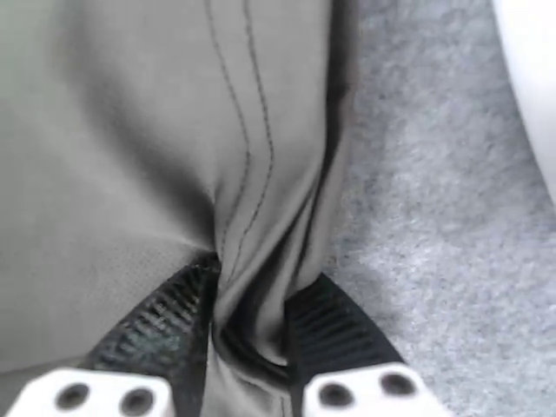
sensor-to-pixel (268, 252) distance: 0.111 meters.
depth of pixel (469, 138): 0.104 meters.
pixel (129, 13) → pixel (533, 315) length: 0.149 meters.
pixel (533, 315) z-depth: 0.127 meters.
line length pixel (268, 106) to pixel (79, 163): 0.059 meters.
